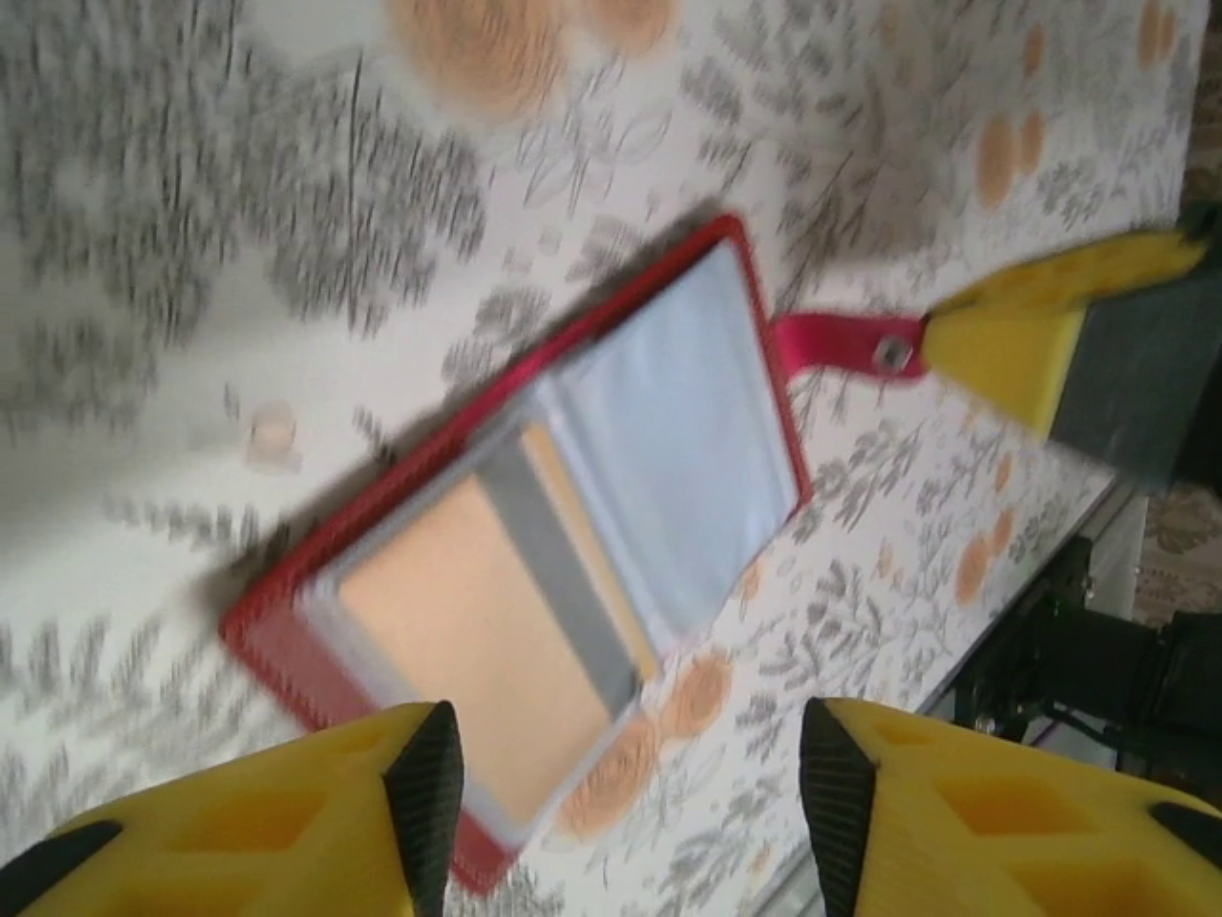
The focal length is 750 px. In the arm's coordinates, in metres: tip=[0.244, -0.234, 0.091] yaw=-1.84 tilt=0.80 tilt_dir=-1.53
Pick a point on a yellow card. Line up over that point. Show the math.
Yellow card: at (466, 612)
Where the gripper would land: (367, 579)
Error right in the picture ≈ 0.021 m
Error up in the picture ≈ -0.014 m
Picture right, in the arm's axes = (cos(yaw), sin(yaw)) = (cos(-1.84), sin(-1.84)) = (-0.266, -0.964)
Picture up, in the arm's axes = (-sin(yaw), cos(yaw)) = (0.964, -0.266)
Move = error right * picture right + error up * picture up = 0.021 * (-0.266, -0.964) + (-0.014) * (0.964, -0.266) = (-0.019, -0.017) m
New position = tip + move = (0.244, -0.234) + (-0.019, -0.017) = (0.225, -0.251) m
Length of the move = sqrt((-0.019)^2 + (-0.017)^2) = 0.025 m
Lined up before moving (within 0.02 m)? 0.025 >= 0.02, so no
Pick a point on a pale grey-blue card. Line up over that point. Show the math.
Pale grey-blue card: at (678, 430)
Where the gripper would land: (367, 579)
Error right in the picture ≈ 0.087 m
Error up in the picture ≈ 0.017 m
Picture right, in the arm's axes = (cos(yaw), sin(yaw)) = (cos(-1.84), sin(-1.84)) = (-0.266, -0.964)
Picture up, in the arm's axes = (-sin(yaw), cos(yaw)) = (0.964, -0.266)
Move = error right * picture right + error up * picture up = 0.087 * (-0.266, -0.964) + 0.017 * (0.964, -0.266) = (-0.007, -0.088) m
New position = tip + move = (0.244, -0.234) + (-0.007, -0.088) = (0.237, -0.322) m
Length of the move = sqrt((-0.007)^2 + (-0.088)^2) = 0.088 m
Lined up before moving (within 0.02 m)? 0.088 >= 0.02, so no
